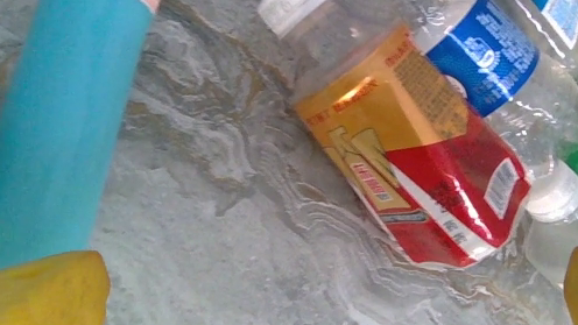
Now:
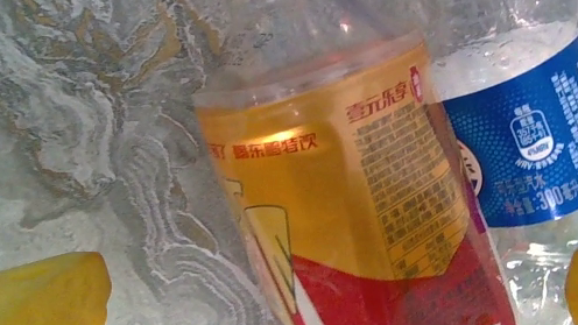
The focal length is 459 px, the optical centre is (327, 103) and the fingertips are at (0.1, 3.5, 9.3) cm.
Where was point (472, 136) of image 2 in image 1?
[449, 67]
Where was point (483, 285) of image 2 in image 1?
[490, 138]
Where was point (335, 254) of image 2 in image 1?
[407, 139]
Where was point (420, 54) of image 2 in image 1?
[404, 27]
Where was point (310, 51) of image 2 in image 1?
[346, 48]
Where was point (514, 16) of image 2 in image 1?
out of view
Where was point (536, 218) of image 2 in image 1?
[503, 99]
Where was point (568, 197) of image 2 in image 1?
[515, 79]
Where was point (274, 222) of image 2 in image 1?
[369, 138]
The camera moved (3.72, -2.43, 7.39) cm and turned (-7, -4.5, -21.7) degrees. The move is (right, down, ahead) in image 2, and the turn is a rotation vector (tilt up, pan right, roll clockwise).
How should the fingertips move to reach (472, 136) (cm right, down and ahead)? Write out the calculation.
Match in image 1: (449, 67)
Lens distortion: small
Corrected for the turn = (449, 67) rotated by (7, 4.5, 21.7) degrees = (505, 66)
Parallax in y = 66 - 136 = -70 px
Pixels from centre = 66 - 103 = -37 px
Depth = (focal length * move down - pixels from centre * move ahead) / parallax = (459 * (-2.43) - (-37) * 7.39) / (-70) = (-1115.37 - (-273.43)) / (-70) = -841.94 / (-70) = 12.0 cm
Right of the camera = (x - centre x) * depth / focal length = (472 - 327) * 12.0 / 459 = 3.8 cm
Down from the camera = (y - centre y) * depth / focal length = (136 - 103) * 12.0 / 459 = 0.9 cm
From the fingertips = (right, down, depth) - fingertips = (3.8, 0.9, 12.0) - (0.1, 3.5, 9.3) = (3.7, -2.6, 2.7) cm
Between the fingers? no
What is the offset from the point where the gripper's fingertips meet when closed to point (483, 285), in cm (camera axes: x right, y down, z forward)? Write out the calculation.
Match in image 1: (490, 138)
Lens distortion: small
Corrected for the turn = (490, 138) rotated by (7, 4.5, 21.7) degrees = (514, 149)
Parallax in y = 149 - 285 = -136 px
Pixels from centre = 149 - 103 = 46 px
Depth = (focal length * move down - pixels from centre * move ahead) / parallax = (459 * (-2.43) - 46 * 7.39) / (-136) = (-1115.37 - 339.94) / (-136) = -1455.31 / (-136) = 10.7 cm
Right of the camera = (x - centre x) * depth / focal length = (483 - 327) * 10.7 / 459 = 3.6 cm
Down from the camera = (y - centre y) * depth / focal length = (285 - 103) * 10.7 / 459 = 4.2 cm
From the fingertips = (right, down, depth) - fingertips = (3.6, 4.2, 10.7) - (0.1, 3.5, 9.3) = (3.5, 0.7, 1.4) cm
Between the fingers? maybe
